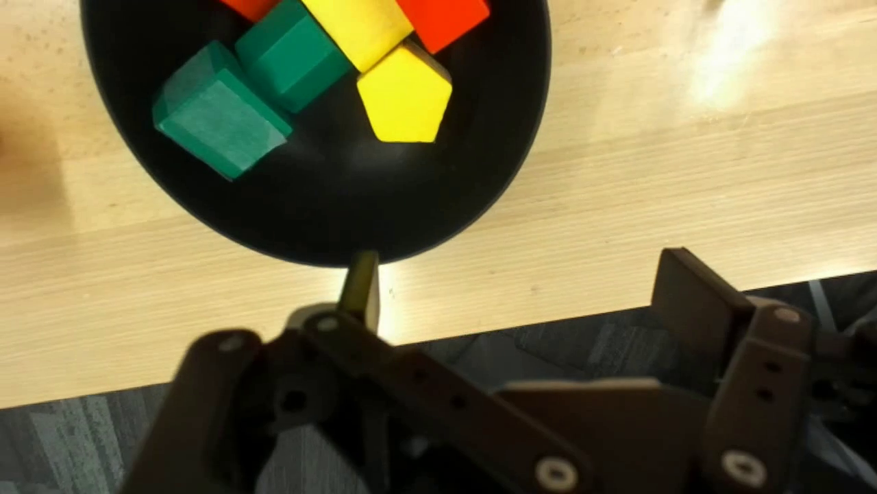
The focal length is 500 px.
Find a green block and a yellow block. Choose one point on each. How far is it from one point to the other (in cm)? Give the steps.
Green block: at (222, 131), depth ~ 21.4 cm
Yellow block: at (356, 27), depth ~ 21.0 cm
Difference across the image ~ 7.2 cm
Depth difference = 21.4 - 21.0 = 0.4 cm
Distance = sqrt(difference across the image**2 + depth difference**2) = sqrt(7.2**2 + 0.4**2) = 7.2 cm
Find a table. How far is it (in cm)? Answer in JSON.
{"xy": [583, 263], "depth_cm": 31.4}
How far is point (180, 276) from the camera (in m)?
0.317
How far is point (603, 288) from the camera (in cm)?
32.3
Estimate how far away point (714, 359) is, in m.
0.130
